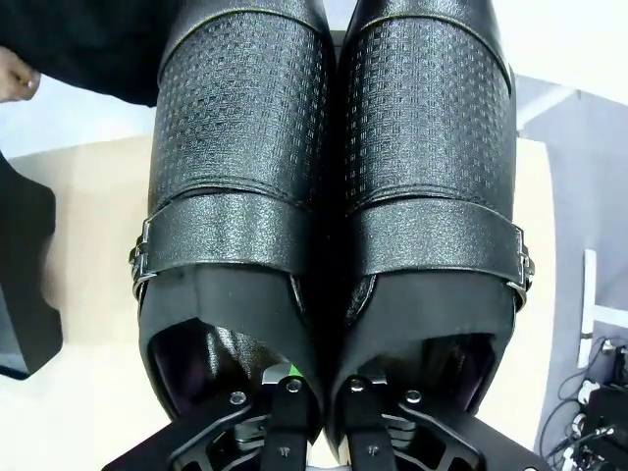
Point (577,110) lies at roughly 1.09 m from the camera.
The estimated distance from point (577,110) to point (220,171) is 1.55 m.
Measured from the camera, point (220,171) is 0.11 m away.
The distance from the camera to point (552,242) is 0.28 m.
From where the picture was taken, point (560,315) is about 1.09 m away.
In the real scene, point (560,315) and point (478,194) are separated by 1.34 m, point to point.
